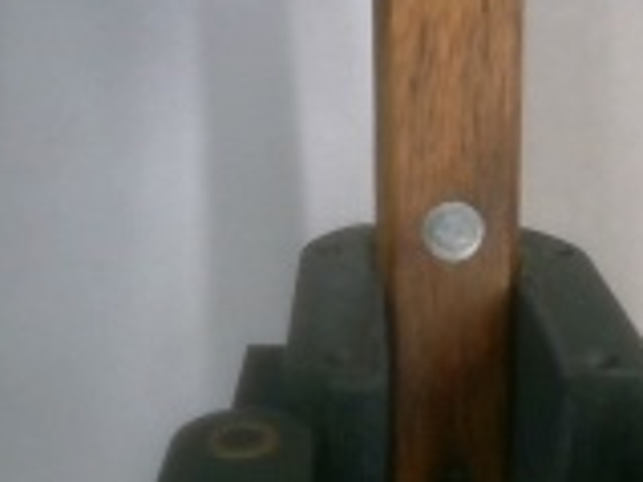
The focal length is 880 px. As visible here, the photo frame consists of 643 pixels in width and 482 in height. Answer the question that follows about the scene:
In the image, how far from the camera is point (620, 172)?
0.155 meters

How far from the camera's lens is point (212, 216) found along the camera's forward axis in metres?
0.148

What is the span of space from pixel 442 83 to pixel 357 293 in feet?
0.074

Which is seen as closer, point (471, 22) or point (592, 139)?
point (471, 22)

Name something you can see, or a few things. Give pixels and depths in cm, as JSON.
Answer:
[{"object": "shiny metal rivet", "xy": [454, 232], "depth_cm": 8.2}]

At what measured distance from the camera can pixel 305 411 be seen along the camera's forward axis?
0.072 m

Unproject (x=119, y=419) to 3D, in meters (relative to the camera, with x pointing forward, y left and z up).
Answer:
(0.137, 0.031, -0.027)

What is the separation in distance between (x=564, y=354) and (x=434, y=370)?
1.5 centimetres

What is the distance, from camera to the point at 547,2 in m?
0.165

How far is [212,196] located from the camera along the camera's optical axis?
0.149 m

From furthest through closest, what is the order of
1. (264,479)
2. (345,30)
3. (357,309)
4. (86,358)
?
1. (345,30)
2. (86,358)
3. (357,309)
4. (264,479)

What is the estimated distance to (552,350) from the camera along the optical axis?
74mm

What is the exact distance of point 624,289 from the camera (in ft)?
0.485

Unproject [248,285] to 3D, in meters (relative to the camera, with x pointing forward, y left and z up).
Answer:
(0.145, 0.012, -0.007)

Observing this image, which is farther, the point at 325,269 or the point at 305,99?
the point at 305,99

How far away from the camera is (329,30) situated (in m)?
0.161

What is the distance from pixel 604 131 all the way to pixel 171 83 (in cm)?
7.8

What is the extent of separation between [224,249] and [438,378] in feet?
0.228
